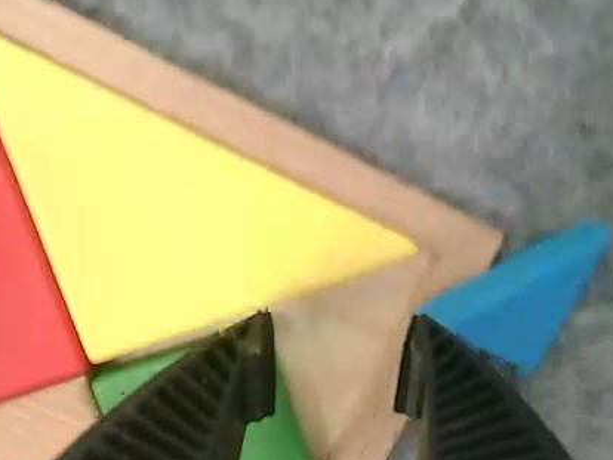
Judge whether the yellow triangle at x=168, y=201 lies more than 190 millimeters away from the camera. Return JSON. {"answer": false}
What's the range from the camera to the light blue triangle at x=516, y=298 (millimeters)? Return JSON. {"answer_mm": 139}
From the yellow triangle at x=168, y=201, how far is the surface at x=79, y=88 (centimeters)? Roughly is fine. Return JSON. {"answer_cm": 3}
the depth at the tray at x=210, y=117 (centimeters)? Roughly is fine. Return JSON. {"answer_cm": 13}
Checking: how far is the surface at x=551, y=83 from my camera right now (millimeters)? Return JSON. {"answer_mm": 146}
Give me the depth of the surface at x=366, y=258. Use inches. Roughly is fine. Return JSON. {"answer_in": 6}
